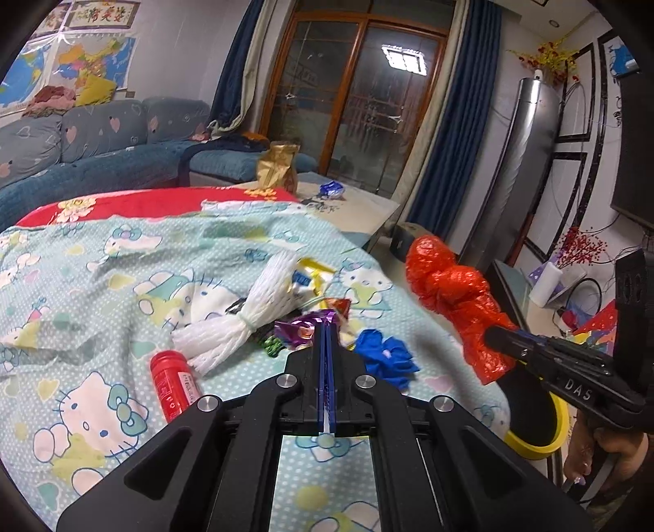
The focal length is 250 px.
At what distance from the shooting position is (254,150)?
1948mm

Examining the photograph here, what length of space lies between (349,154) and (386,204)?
1.118m

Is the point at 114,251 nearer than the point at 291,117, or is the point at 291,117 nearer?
the point at 114,251

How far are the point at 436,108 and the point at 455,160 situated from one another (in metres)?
0.450

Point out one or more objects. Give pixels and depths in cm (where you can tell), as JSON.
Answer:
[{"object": "red bottle", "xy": [174, 383], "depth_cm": 14.3}, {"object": "purple foil wrapper", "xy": [301, 328]}, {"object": "Hello Kitty bedspread", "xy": [102, 295]}, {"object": "white foam net", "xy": [249, 315]}, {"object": "blue plastic bag", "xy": [386, 356], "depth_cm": 21.2}, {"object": "bin", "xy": [540, 426]}]

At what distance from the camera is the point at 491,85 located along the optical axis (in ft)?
4.161

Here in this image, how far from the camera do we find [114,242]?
270mm

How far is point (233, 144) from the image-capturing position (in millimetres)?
1911

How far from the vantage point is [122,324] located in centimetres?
17.2

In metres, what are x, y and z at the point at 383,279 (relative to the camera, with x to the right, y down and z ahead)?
(0.089, 0.015, 0.378)

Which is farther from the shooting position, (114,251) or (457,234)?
(457,234)

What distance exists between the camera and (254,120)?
7.630 ft

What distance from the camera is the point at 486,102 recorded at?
135.9cm

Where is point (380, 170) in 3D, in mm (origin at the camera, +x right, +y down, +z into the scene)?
(539, -965, 2284)

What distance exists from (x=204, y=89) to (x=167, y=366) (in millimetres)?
3512

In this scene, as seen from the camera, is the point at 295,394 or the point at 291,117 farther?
the point at 291,117

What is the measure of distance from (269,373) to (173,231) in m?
0.259

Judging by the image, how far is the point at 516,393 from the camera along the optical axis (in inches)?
15.40
